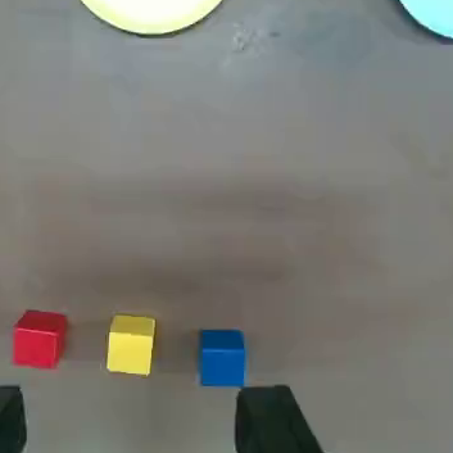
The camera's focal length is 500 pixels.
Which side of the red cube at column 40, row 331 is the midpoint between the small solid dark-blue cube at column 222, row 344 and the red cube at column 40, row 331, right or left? right
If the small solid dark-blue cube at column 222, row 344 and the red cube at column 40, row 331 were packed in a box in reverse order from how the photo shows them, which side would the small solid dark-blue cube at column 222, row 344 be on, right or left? left
